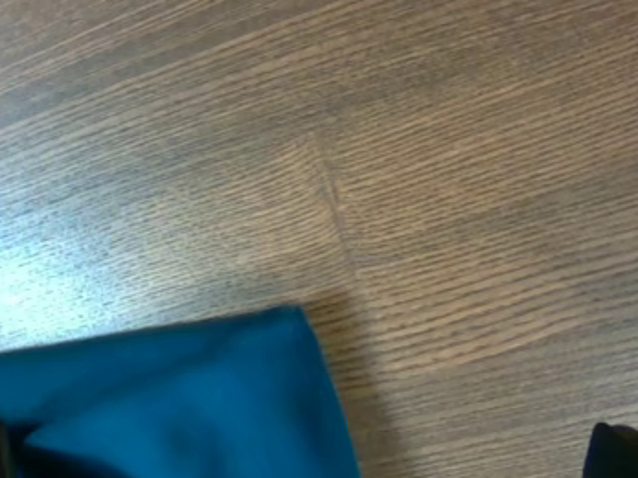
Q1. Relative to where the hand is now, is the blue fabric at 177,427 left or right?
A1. left

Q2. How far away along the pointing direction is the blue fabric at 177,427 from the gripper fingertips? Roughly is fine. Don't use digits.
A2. eleven centimetres

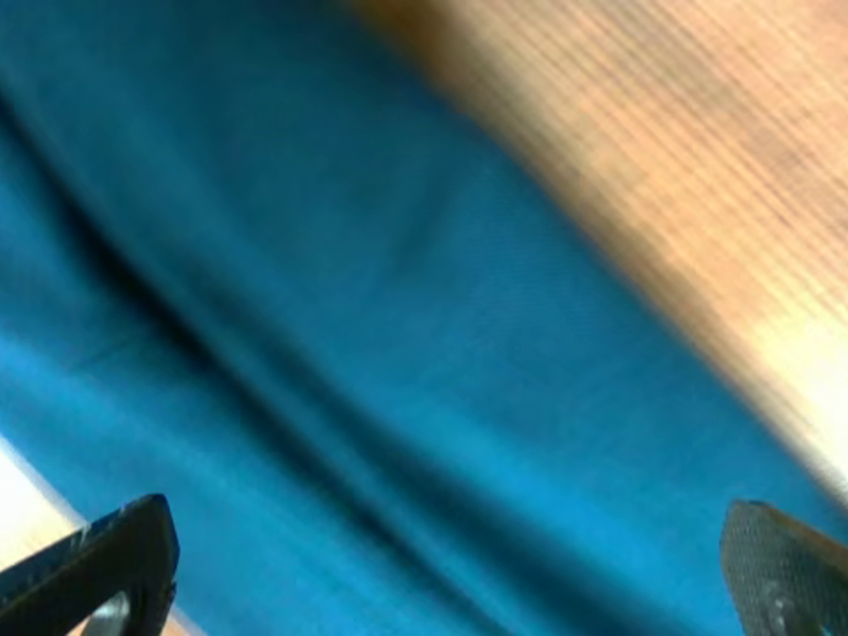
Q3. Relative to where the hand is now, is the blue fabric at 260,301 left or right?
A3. left

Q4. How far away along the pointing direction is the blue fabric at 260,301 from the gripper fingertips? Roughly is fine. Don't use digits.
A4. six centimetres

